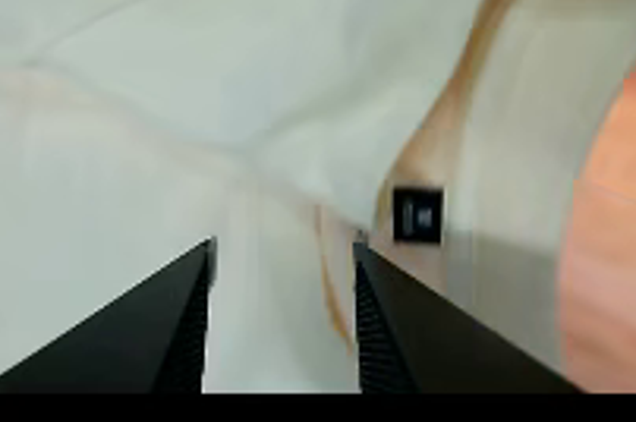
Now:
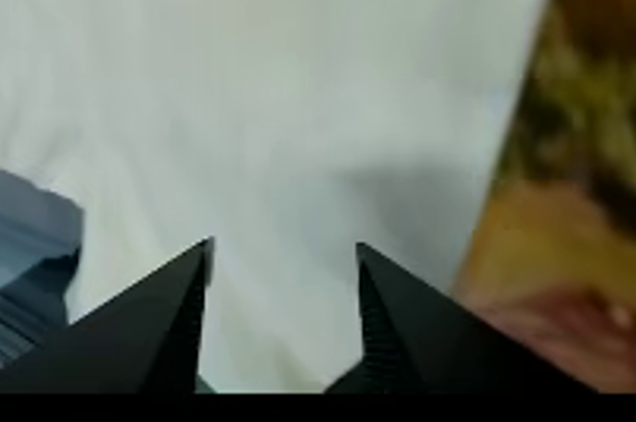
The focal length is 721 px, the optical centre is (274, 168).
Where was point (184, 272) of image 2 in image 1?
on the gripper
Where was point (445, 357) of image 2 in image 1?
on the gripper
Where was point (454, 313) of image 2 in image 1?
on the gripper
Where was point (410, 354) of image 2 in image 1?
on the gripper
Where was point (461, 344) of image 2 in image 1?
on the gripper
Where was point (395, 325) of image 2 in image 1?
on the gripper
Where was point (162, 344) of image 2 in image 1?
on the gripper
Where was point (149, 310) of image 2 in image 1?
on the gripper
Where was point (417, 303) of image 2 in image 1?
on the gripper
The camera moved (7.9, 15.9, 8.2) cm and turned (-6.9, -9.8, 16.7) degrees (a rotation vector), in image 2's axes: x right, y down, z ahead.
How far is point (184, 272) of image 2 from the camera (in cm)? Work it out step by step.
Match in image 1: it moves with the camera, so can't triangulate
Estimated depth ≈ 14.5 cm
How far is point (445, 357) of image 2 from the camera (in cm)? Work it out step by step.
Match in image 1: it moves with the camera, so can't triangulate
Estimated depth ≈ 11.1 cm
